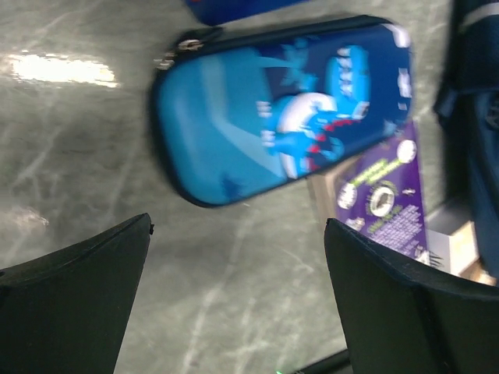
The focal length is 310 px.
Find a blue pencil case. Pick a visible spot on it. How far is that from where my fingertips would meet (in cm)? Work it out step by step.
Where the fingertips would meet: pixel (236, 225), depth ≈ 14.9 cm
Blue pencil case: pixel (255, 112), depth ≈ 18.8 cm
Forward = object depth - fingertip depth = 18.8 - 14.9 = 3.9 cm
Right of the fingertips ≈ 1.0 cm
Down from the fingertips ≈ -6.5 cm
Total distance = √(forward² + right² + down²) = √(3.9² + 1.0² + (-6.5)²) = 7.6 cm
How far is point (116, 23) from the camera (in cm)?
17.9
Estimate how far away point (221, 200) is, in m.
0.193
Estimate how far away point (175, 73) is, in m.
0.169
